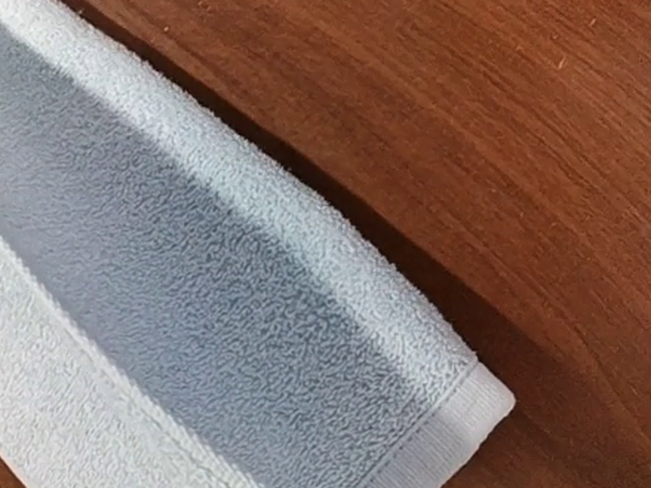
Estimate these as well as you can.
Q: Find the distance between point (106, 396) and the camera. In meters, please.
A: 0.174
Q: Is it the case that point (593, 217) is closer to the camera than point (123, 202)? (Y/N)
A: Y
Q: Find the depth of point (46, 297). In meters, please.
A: 0.181
